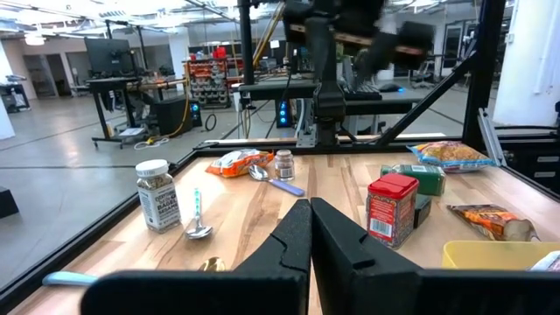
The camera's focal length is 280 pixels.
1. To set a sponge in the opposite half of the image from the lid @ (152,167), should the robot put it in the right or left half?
Right.
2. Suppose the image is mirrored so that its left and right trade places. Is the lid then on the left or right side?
Right.
